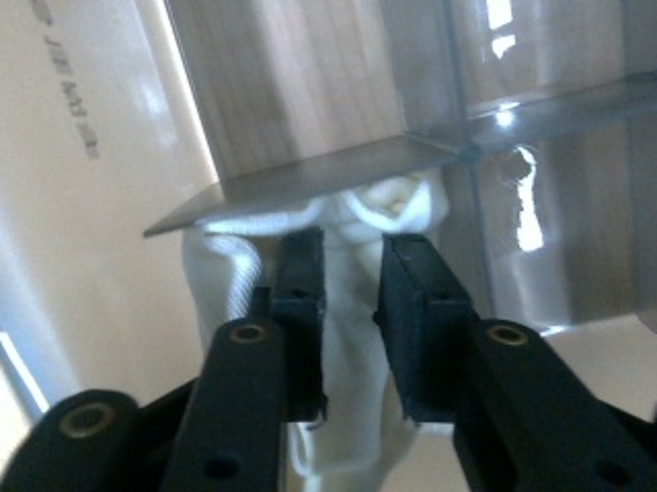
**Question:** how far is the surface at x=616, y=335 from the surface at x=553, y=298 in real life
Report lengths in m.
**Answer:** 0.021 m

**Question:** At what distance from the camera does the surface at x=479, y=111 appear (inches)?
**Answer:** 4.8 in

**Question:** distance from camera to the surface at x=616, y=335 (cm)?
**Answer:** 13.8 cm

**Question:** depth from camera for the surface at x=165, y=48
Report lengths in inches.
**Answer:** 4.5 in

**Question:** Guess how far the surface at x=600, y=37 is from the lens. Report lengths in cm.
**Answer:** 11.8 cm

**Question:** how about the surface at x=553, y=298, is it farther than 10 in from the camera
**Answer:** no

